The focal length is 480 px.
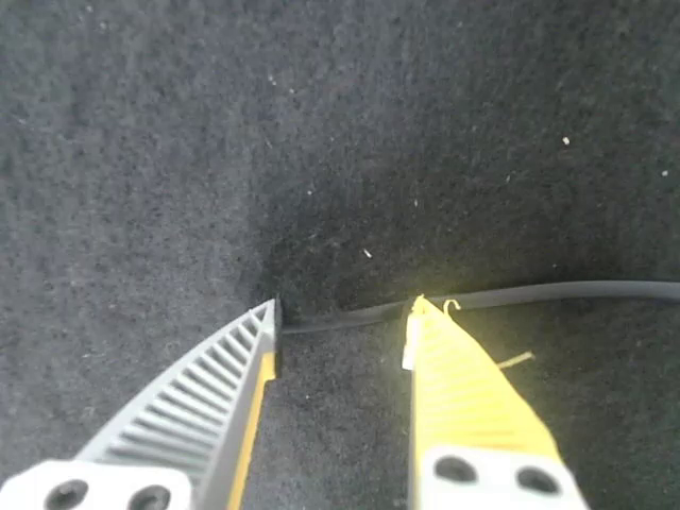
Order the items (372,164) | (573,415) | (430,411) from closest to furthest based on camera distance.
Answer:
(430,411)
(372,164)
(573,415)

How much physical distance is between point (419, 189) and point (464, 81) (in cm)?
2.5

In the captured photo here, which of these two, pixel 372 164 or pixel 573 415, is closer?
pixel 372 164

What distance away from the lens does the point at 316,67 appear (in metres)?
0.10

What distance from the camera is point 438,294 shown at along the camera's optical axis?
0.393 ft

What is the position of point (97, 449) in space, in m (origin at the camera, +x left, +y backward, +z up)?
(0.038, -0.080, -0.033)

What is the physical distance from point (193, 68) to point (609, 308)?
4.47 inches

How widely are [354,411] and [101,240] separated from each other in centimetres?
7.8

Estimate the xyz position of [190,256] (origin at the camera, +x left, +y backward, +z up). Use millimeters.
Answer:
(33, -116, -2)

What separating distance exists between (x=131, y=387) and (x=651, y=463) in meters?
0.15

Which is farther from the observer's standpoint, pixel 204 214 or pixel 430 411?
pixel 204 214

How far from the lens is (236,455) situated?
87 millimetres

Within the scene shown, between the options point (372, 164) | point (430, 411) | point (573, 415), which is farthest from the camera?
point (573, 415)

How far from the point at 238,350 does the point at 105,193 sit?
4.7 cm

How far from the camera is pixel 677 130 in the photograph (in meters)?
0.11

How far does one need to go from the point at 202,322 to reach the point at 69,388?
0.136 feet

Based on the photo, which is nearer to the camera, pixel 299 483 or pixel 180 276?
pixel 180 276

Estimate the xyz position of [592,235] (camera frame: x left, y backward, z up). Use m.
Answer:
(-0.063, -0.115, 0.003)

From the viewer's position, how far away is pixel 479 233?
115 millimetres

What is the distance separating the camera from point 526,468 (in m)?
0.07

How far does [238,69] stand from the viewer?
10.2 centimetres

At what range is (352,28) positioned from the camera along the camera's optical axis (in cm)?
9.9

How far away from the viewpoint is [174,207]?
112mm
